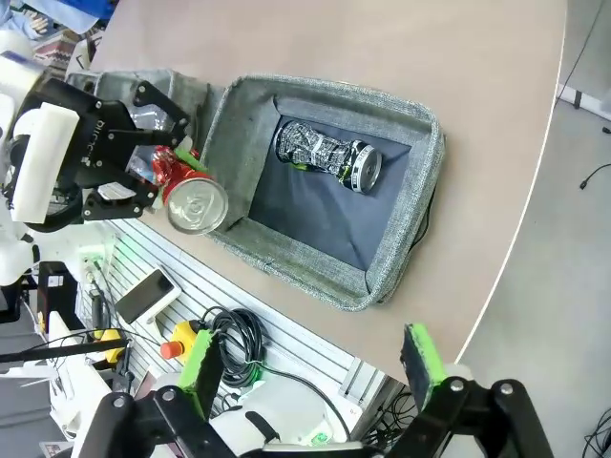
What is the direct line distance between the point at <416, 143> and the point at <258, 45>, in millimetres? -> about 327 millimetres
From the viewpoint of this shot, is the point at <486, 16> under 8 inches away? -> no
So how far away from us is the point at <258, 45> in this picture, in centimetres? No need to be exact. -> about 51 centimetres
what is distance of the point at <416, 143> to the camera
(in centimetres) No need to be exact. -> about 37 centimetres
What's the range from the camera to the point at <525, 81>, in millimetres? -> about 321 millimetres
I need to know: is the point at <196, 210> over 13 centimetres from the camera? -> yes
